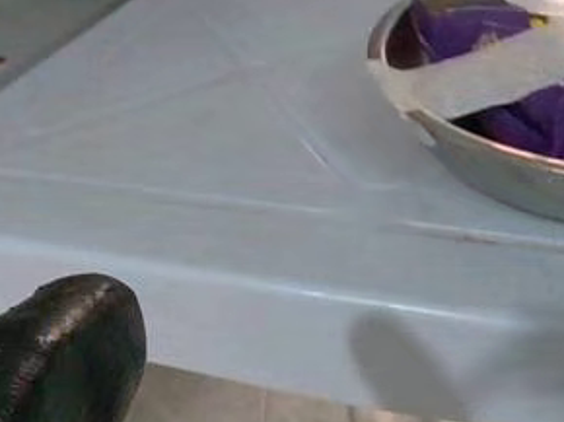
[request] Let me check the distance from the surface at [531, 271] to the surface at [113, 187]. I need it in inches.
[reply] The distance is about 5.4 inches.
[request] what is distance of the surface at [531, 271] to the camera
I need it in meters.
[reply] Somewhere near 0.207 meters.
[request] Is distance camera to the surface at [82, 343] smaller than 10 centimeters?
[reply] Yep
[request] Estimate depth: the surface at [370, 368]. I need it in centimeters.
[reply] Its depth is about 21.0 centimeters.
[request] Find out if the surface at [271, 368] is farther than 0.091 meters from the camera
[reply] Yep
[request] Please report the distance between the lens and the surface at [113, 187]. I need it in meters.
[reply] Roughly 0.265 meters from the viewpoint.
